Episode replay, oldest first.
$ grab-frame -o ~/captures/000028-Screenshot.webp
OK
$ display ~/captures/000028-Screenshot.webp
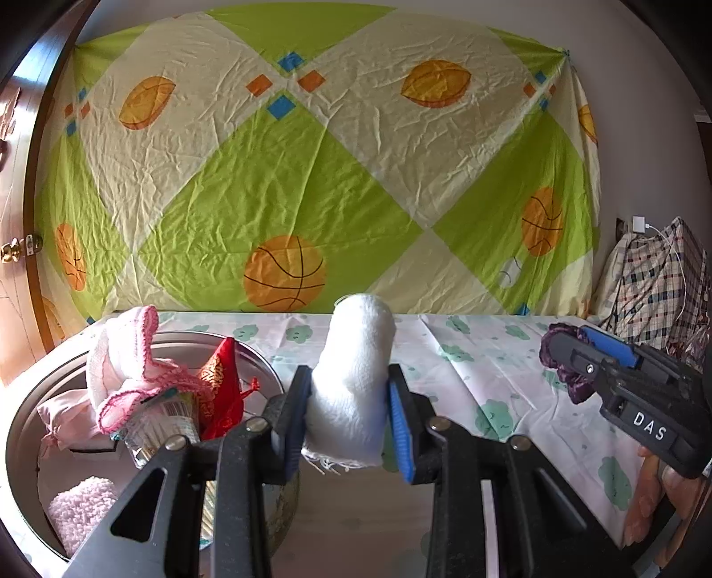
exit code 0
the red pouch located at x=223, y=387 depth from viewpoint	19.8 centimeters
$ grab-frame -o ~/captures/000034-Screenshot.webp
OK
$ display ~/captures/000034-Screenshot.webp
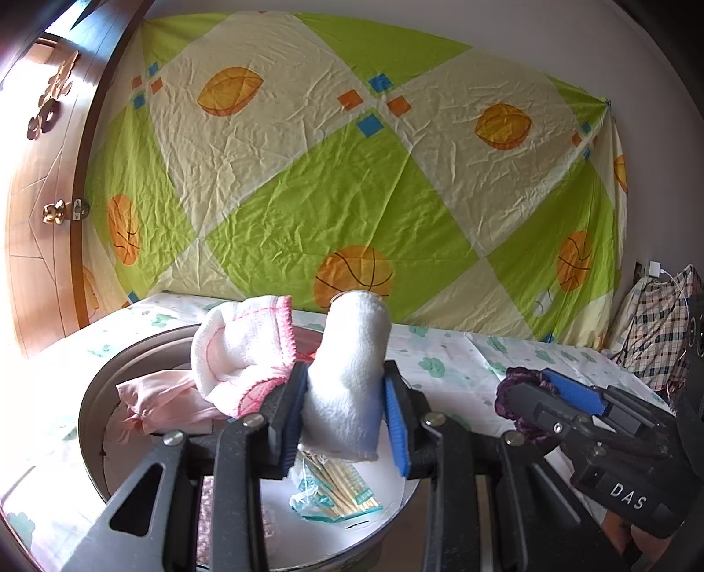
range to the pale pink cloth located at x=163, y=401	15.4 centimeters
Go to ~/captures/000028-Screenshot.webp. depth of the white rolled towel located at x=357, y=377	10.3 centimeters
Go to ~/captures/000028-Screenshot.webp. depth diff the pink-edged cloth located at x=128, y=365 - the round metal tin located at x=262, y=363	-6.9 centimeters
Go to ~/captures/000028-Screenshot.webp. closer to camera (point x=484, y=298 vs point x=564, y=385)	point x=564, y=385
